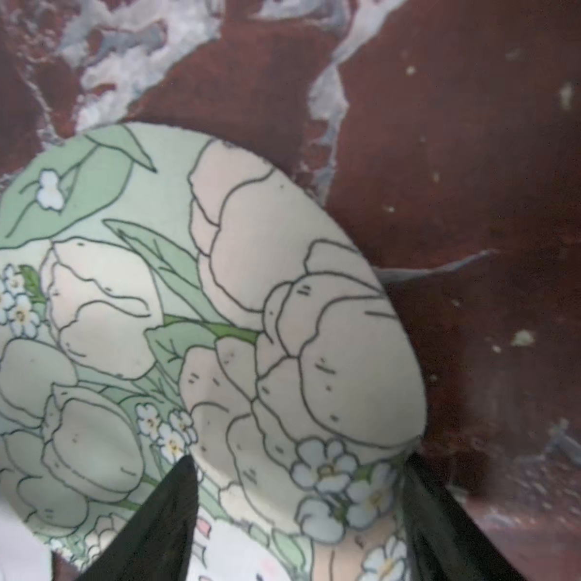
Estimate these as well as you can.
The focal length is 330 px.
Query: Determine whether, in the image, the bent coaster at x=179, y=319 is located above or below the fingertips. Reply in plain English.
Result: The bent coaster at x=179, y=319 appears above the fingertips in the image.
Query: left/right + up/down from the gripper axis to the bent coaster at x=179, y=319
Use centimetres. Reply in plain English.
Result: To center the bent coaster at x=179, y=319 on the tool axis, the gripper moves 3.4 centimeters left and 3.8 centimeters up.
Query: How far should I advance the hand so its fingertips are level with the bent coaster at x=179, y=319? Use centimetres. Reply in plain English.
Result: That'd be 1.6 centimeters.
